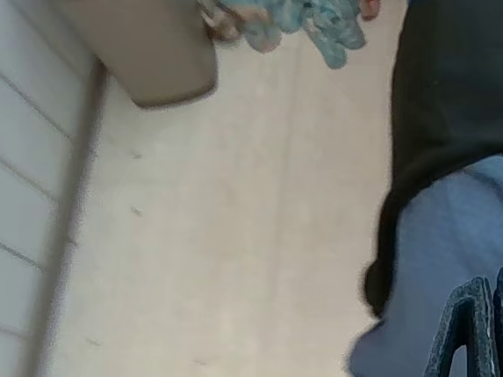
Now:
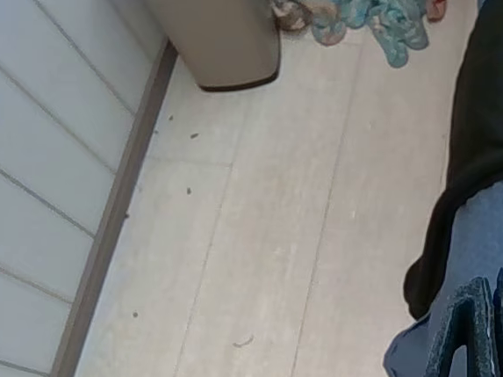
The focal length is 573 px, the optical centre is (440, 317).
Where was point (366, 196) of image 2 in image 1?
[317, 200]
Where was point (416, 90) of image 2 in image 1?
[357, 90]
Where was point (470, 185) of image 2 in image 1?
[412, 185]
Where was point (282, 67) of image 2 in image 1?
[219, 77]
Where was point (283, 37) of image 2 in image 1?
[218, 46]
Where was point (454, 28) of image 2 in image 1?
[388, 26]
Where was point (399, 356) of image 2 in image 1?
[362, 358]
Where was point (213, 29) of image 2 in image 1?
[143, 44]
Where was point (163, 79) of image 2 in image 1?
[97, 100]
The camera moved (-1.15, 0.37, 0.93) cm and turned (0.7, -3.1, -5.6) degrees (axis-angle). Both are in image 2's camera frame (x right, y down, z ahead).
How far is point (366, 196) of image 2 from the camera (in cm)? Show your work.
Same point in image 1: (317, 200)
Lens distortion: small
Corrected for the turn = (317, 200) rotated by (-0.7, 3.1, 5.6) degrees = (361, 199)
Disparity in x = 361 - 366 = -5 px, too small to triangulate
Depth by eye ~ 105.4 cm
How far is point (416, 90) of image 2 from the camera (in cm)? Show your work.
Same point in image 1: (357, 90)
Lens distortion: small
Corrected for the turn = (357, 90) rotated by (-0.7, 3.1, 5.6) degrees = (411, 94)
Disparity in x = 411 - 416 = -5 px, too small to triangulate
Depth by eye ~ 111.9 cm
